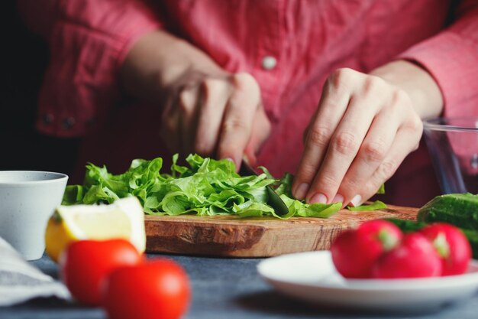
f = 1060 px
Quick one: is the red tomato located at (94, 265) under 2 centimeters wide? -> No.
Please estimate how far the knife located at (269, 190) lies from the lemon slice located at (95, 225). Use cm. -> 25.5 centimeters.
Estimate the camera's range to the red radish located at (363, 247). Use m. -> 0.658 meters.
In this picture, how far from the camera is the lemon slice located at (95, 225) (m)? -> 0.725 meters.
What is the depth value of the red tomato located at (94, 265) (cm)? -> 65.4 centimeters.
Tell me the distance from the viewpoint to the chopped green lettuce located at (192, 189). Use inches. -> 37.1 inches.
